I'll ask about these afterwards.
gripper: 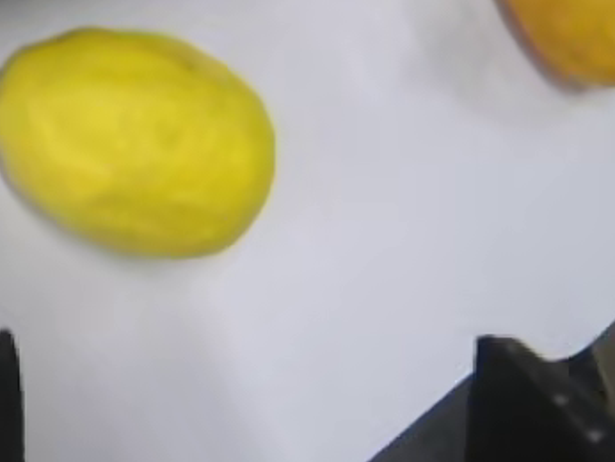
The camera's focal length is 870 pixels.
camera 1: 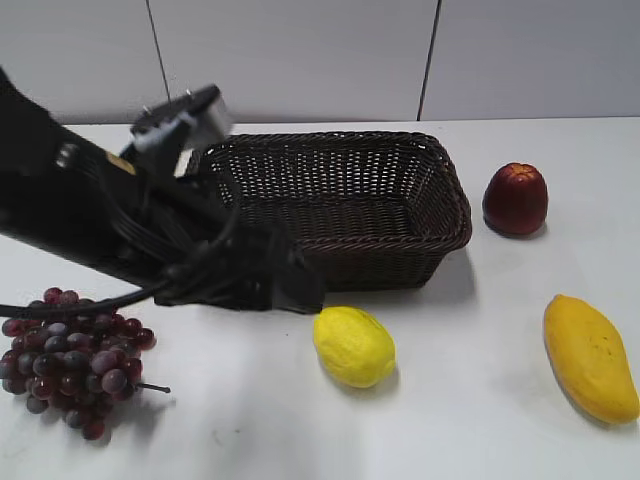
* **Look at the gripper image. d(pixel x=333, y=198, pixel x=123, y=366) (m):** 0.096
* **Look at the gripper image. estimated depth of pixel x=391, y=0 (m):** 0.335
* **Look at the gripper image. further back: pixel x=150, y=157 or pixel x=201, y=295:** pixel x=201, y=295
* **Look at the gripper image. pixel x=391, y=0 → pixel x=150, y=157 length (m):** 0.145
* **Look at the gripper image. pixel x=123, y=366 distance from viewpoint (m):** 0.262
